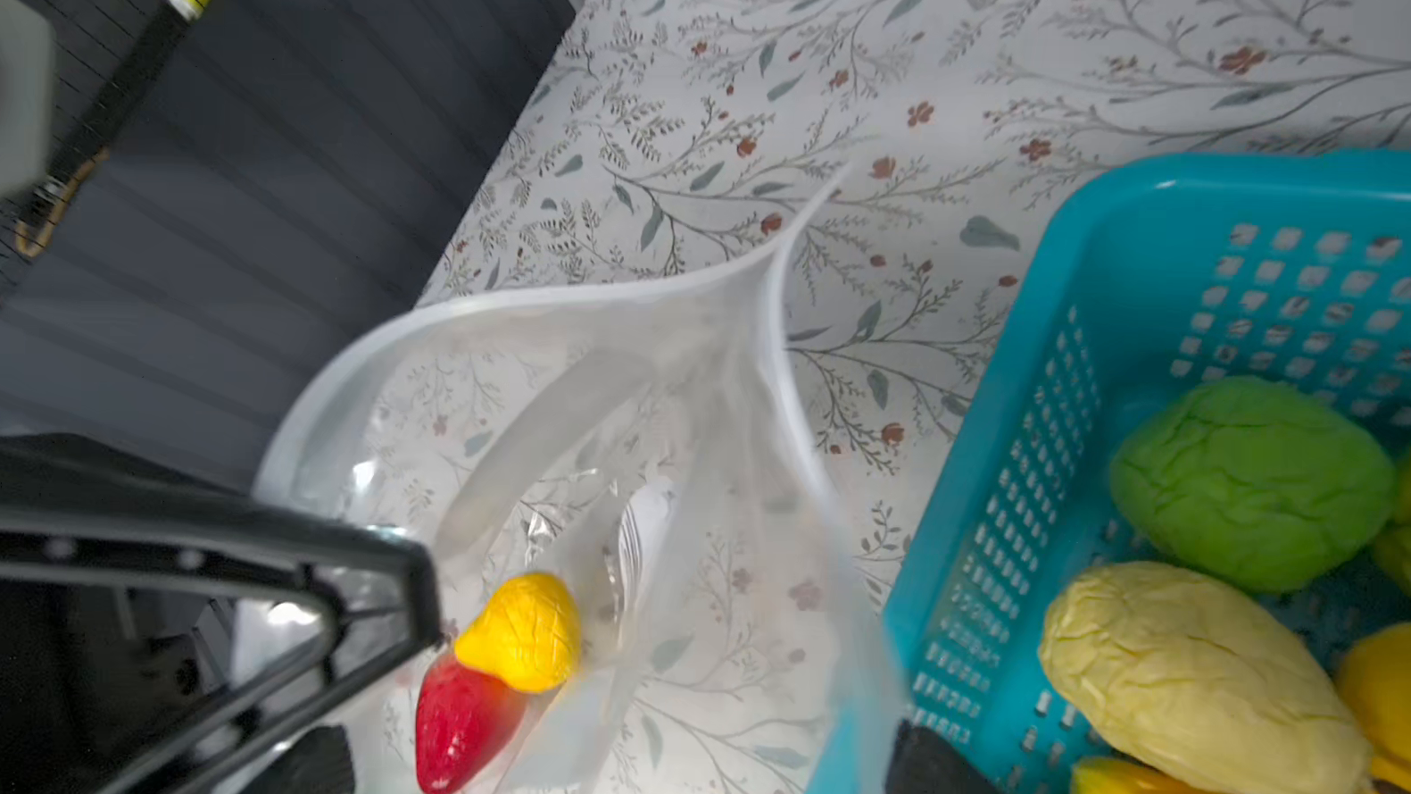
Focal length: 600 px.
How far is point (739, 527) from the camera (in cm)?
34.9
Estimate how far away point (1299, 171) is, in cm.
18.7
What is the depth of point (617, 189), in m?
0.506
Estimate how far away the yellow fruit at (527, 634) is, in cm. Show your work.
True size: about 5.6 cm
Edges: (487, 603), (573, 670)
Apparent size = sqrt((573 - 487)^2 + (670 - 603)^2) = 109 px
Depth = focal length * true size / apparent size = 600 * 5.6 / 109 = 30.8 cm
